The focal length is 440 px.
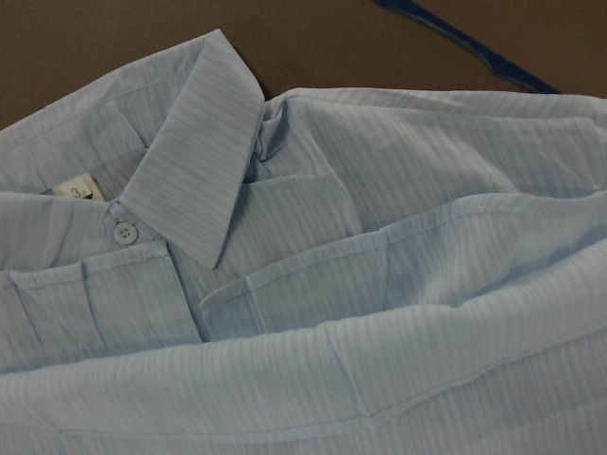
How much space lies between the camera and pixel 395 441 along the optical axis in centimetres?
23.9

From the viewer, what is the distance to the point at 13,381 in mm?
272

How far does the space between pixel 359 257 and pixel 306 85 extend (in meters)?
0.095

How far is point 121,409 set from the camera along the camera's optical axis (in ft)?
0.849

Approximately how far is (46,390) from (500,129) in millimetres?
301

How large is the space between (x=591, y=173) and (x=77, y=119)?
0.883ft

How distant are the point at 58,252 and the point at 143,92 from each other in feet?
0.347

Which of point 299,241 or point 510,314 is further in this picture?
point 299,241

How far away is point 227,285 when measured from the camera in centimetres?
24.8

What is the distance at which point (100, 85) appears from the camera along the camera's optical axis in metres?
0.232

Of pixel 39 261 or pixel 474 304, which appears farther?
pixel 39 261

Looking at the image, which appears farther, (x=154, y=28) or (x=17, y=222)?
(x=17, y=222)

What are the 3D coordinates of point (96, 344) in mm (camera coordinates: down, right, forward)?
(70, -123, 261)

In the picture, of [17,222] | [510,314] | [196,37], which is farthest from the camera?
[17,222]

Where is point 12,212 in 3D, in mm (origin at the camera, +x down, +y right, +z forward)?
(-9, -167, 252)

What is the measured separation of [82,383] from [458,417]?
0.716ft

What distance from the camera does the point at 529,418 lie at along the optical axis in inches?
9.37

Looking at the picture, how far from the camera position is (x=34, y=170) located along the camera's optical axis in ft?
0.811

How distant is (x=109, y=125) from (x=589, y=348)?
0.929 ft

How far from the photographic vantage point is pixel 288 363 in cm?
22.8

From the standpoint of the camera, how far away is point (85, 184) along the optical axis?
0.246 metres

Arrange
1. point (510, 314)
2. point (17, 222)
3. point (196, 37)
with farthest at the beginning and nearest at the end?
point (17, 222)
point (196, 37)
point (510, 314)

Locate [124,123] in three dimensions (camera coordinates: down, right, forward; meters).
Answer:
(-0.056, -0.096, 0.236)
